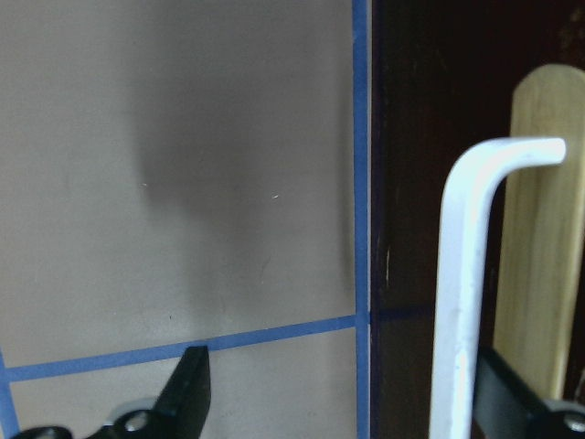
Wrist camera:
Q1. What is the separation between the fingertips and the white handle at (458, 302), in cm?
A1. Roughly 4.9 cm

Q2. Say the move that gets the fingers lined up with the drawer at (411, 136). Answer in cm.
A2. Right: 5.0 cm; up: 6.6 cm

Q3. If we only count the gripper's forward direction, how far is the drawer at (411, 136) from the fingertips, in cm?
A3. Roughly 10.3 cm

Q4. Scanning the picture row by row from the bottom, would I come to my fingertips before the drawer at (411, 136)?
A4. Yes

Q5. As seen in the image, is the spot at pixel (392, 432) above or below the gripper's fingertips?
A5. Below

